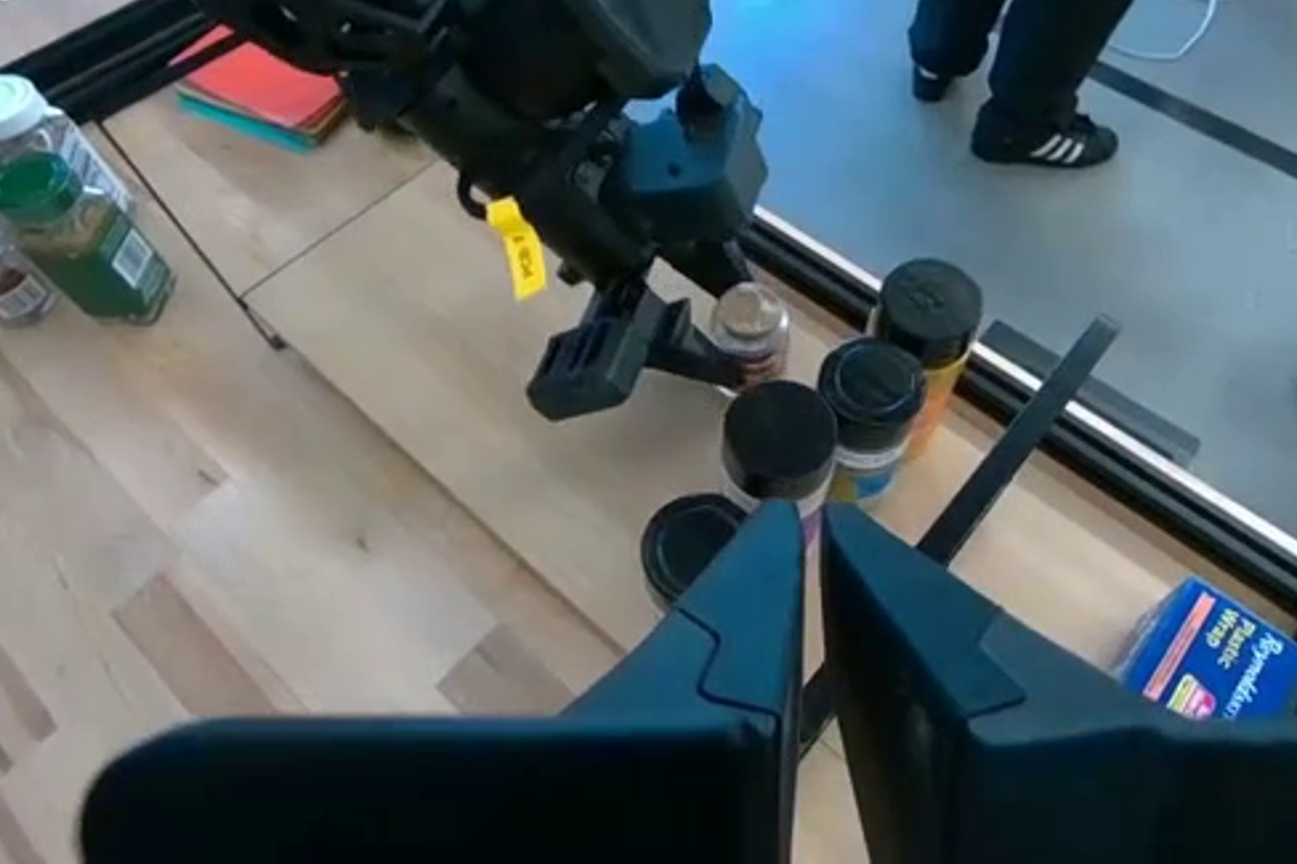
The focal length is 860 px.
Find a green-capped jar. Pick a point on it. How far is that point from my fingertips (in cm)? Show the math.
Where the fingertips would meet: at (816, 535), depth ≈ 10.9 cm
Green-capped jar: at (86, 243), depth ≈ 48.3 cm
Ahead = object depth − fingertip depth = 48.3 − 10.9 = 37.4 cm
Right of the fingertips ≈ -37.8 cm
Down from the fingertips ≈ -10.1 cm
Straight-line distance = √(ahead² + right² + down²) = √(37.4² + (-37.8)² + (-10.1)²) = 54.1 cm
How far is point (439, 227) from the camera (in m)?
0.534
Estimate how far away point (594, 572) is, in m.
0.419
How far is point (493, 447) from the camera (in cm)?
45.4
